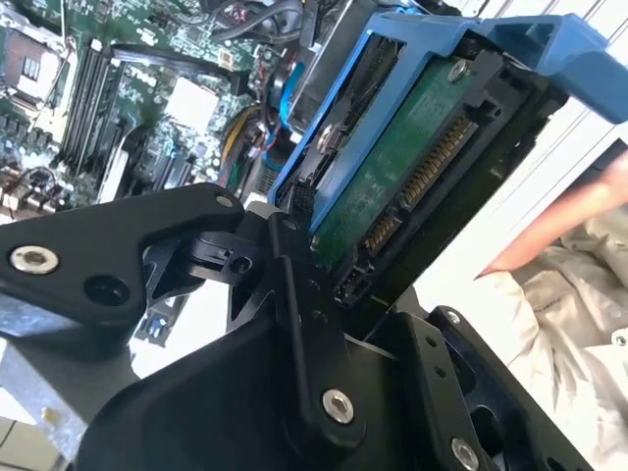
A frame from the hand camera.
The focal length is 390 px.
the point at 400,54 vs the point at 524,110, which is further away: the point at 400,54
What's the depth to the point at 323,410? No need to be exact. about 61 millimeters
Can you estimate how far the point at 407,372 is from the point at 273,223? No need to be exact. about 52 millimeters
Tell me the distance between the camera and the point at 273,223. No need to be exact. about 110 millimeters
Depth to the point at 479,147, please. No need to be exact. about 85 millimeters
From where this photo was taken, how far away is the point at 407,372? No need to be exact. about 86 millimeters
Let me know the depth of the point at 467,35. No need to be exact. about 95 millimeters
